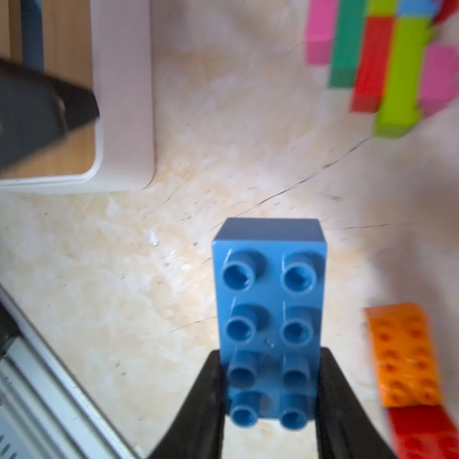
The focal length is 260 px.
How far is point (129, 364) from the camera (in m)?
0.24
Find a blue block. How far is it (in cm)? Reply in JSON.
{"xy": [268, 252], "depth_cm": 7.1}
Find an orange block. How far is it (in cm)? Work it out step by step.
Location: (406, 365)
Opposite edges: (373, 361), (432, 351)
Size in pixels = sqrt((432 - 373)^2 + (361 - 351)^2) = 60 px
Physical size: about 3.2 cm
Distance from the camera = focal length * physical size / size in pixels = 260 * 3.2 / 60 = 13.9 cm
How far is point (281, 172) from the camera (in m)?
0.21
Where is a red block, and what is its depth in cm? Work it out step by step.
Location: (370, 85)
Opposite edges: (360, 61), (387, 66)
Size in pixels = sqrt((387 - 360)^2 + (66 - 61)^2) = 27 px
Physical size: about 1.8 cm
Distance from the camera = focal length * physical size / size in pixels = 260 * 1.8 / 27 = 17.3 cm
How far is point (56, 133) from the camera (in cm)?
8.2
